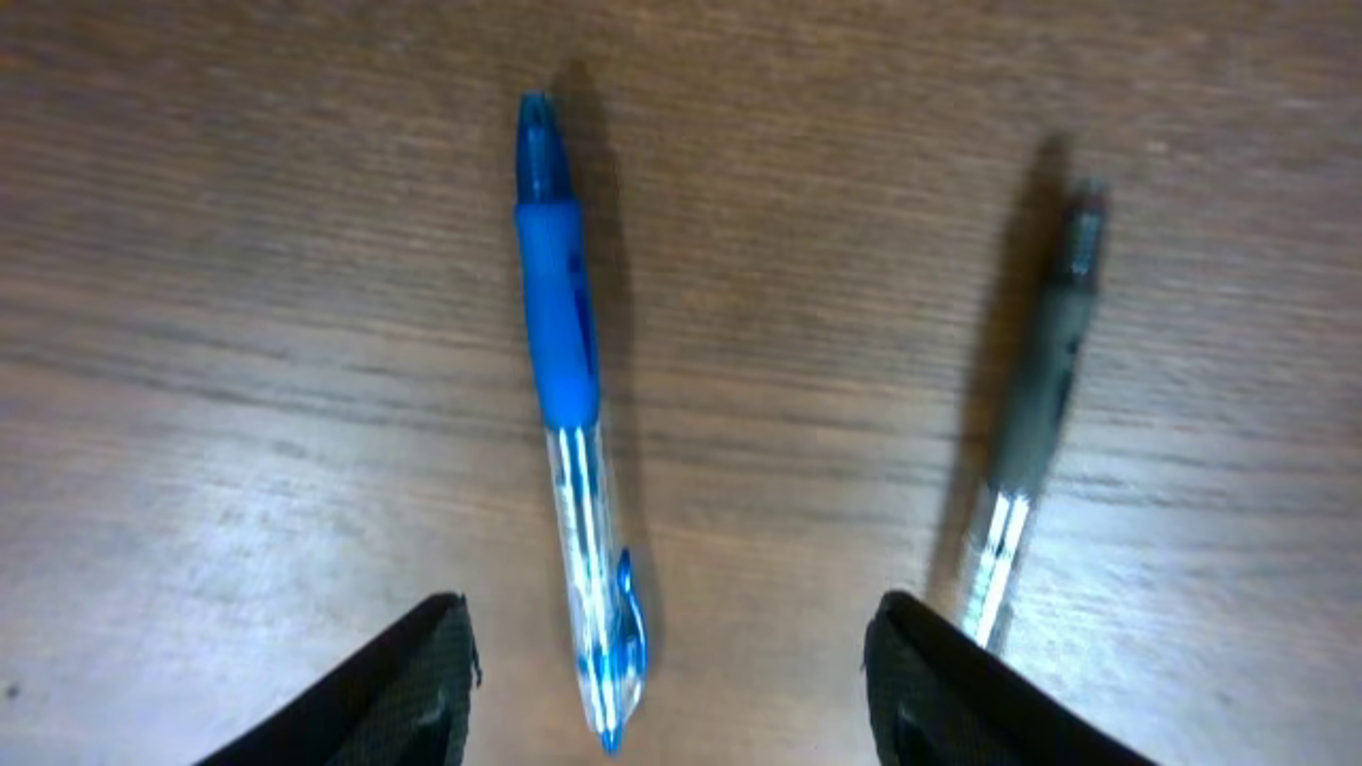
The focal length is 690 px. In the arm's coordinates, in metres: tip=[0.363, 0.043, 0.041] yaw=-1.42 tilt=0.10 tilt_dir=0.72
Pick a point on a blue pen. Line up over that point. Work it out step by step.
Blue pen: pixel (560, 322)
Going straight down, the gripper lands at: (693, 462)
Error right in the picture ≈ -0.022 m
Error up in the picture ≈ 0.033 m
Picture right, in the arm's axes = (cos(yaw), sin(yaw)) = (cos(-1.42), sin(-1.42)) = (0.150, -0.989)
Picture up, in the arm's axes = (-sin(yaw), cos(yaw)) = (0.989, 0.150)
Move = error right * picture right + error up * picture up = -0.022 * (0.150, -0.989) + 0.033 * (0.989, 0.150) = (0.029, 0.027) m
Target = tip + move = (0.363, 0.043) + (0.029, 0.027) = (0.392, 0.070) m
Length of the move = sqrt(0.029^2 + 0.027^2) = 0.040 m
Already lined up (within 0.02 m)? 0.040 >= 0.02, so no
